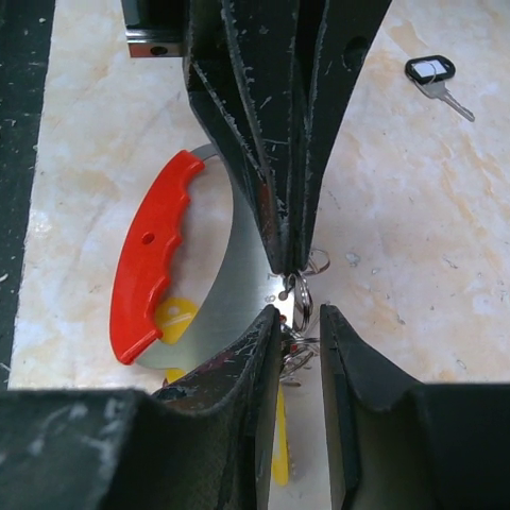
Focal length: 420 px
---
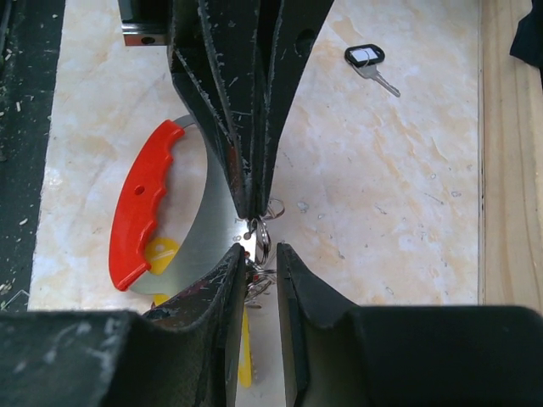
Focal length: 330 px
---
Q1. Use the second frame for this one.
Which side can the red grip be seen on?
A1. left

